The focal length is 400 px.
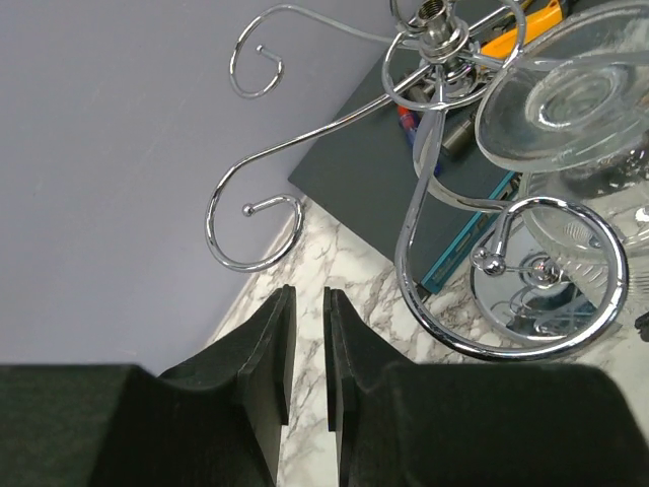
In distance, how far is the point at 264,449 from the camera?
0.074 m

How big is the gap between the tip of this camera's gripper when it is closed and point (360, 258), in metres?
0.395

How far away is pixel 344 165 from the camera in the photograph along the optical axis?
0.558 meters

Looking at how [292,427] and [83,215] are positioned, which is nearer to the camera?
[83,215]

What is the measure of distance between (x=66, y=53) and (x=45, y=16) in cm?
3.2

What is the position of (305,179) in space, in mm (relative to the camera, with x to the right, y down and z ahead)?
(-33, -103, 592)

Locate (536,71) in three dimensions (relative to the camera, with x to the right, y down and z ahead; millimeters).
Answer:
(64, -54, 120)

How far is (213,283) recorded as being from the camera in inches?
24.56

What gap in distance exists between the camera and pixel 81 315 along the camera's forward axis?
1.681 feet

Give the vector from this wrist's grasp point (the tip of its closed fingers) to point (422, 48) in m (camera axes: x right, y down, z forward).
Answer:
(0.044, -0.098, 0.007)

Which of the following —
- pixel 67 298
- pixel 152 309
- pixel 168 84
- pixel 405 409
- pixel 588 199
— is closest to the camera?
pixel 405 409

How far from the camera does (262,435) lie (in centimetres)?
7.2

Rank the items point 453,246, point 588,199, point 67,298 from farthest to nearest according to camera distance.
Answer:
point 67,298
point 453,246
point 588,199

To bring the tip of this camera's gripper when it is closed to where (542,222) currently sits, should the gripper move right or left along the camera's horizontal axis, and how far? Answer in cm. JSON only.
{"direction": "right", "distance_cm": 8.3}

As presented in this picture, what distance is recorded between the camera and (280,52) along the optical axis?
0.522m

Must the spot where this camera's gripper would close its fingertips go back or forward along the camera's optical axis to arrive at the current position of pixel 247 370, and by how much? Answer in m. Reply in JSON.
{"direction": "back", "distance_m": 0.076}

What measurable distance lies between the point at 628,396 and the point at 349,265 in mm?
326

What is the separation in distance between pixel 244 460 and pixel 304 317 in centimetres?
49.7

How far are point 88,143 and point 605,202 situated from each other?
1.576 feet

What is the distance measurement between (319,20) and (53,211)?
0.403 metres

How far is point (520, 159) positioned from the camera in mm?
109

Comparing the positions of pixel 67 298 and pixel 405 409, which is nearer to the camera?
pixel 405 409

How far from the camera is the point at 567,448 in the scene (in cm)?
3.0

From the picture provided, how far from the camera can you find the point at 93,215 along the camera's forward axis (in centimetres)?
47.0

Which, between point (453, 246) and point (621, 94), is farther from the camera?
point (453, 246)

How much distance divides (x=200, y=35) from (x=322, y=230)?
29.7 cm

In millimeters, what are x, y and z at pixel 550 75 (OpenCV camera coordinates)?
(66, -51, 116)
